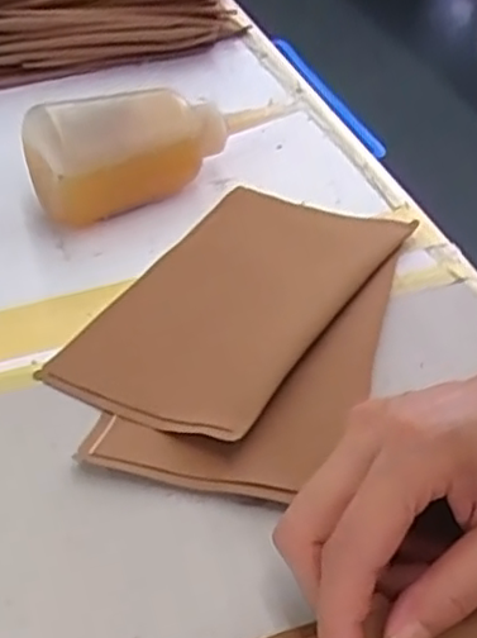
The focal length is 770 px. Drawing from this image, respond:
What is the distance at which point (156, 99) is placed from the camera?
470 millimetres

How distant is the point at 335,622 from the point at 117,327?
19.7 cm

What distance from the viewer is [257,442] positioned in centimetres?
31.0

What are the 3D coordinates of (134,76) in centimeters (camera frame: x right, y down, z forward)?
(-8.2, -18.7, 63.4)

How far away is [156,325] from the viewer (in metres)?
0.377

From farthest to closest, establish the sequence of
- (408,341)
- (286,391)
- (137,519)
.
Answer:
(408,341)
(286,391)
(137,519)

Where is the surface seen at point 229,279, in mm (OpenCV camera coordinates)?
(-5, -20, 402)

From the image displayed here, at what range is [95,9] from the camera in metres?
0.618

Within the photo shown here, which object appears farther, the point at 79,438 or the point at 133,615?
the point at 79,438

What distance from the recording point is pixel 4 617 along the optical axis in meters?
0.269

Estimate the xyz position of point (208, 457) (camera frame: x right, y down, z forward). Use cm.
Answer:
(-1.2, 5.6, 30.9)

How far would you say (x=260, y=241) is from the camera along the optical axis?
436mm

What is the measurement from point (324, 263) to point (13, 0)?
35.8 cm

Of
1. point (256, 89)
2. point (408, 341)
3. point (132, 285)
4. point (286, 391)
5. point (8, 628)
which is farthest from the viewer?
point (256, 89)

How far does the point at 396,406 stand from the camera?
259 mm

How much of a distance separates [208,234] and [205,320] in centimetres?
8.6

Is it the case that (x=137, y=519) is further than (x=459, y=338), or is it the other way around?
(x=459, y=338)

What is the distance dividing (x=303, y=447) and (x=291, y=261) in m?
0.132

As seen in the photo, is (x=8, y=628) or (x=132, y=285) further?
(x=132, y=285)

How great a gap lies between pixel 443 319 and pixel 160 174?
7.26 inches

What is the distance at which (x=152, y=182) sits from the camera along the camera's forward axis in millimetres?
464

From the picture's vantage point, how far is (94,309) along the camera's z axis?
1.313ft

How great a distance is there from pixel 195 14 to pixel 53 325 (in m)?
0.341
